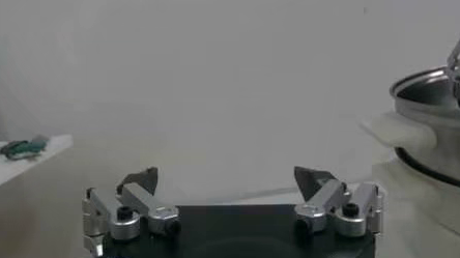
Question: what is distance of the whitish handle to the camera
(A) 35 centimetres
(B) 136 centimetres
(C) 69 centimetres
Answer: A

Question: Please, the length of the whitish handle?
(A) 5 centimetres
(B) 8 centimetres
(C) 11 centimetres
Answer: B

